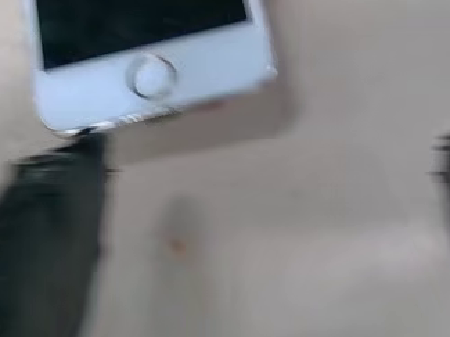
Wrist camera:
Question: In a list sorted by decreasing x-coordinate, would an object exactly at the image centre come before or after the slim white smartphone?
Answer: before

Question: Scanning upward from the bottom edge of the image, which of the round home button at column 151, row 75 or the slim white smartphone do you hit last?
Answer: the slim white smartphone

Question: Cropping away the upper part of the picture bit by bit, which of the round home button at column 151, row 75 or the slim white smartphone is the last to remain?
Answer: the round home button

